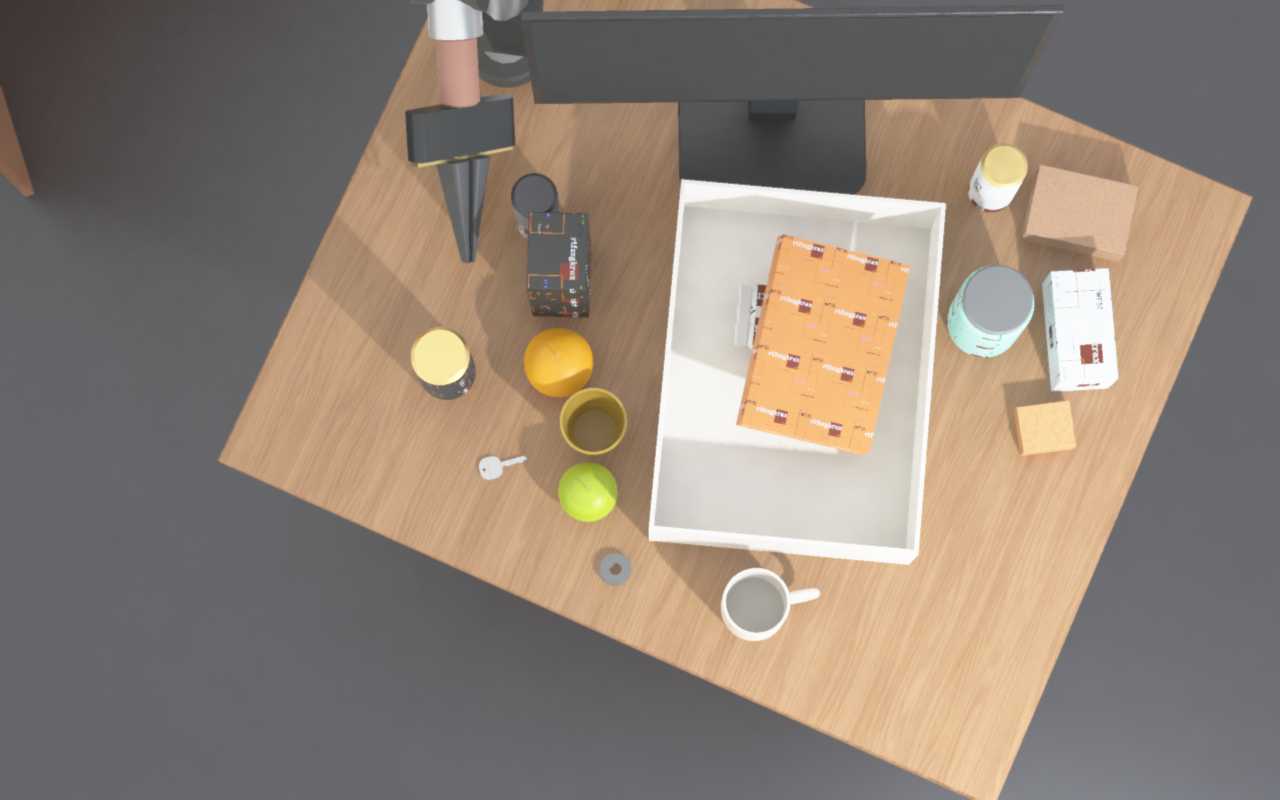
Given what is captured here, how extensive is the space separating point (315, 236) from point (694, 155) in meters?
1.042

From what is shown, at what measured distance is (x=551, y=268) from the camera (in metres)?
3.107

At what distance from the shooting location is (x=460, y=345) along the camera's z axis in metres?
3.147

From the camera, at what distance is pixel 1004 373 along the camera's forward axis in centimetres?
326.4

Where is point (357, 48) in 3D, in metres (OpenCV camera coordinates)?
(-0.425, -0.529, 4.223)

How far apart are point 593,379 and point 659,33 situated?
51.9 cm

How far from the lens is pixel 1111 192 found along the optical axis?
3253mm

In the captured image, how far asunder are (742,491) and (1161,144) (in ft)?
4.137

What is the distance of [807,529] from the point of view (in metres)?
3.235

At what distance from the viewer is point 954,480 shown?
10.648 feet

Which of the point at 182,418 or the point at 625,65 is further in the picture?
the point at 182,418

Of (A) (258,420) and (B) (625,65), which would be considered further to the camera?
(A) (258,420)

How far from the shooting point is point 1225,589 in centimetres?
409.7

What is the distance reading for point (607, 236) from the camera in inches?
129.52

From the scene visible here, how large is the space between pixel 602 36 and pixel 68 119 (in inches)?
60.71

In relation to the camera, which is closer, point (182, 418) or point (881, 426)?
point (881, 426)

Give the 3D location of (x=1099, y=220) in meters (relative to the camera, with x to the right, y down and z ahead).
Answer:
(0.532, -0.208, 3.248)
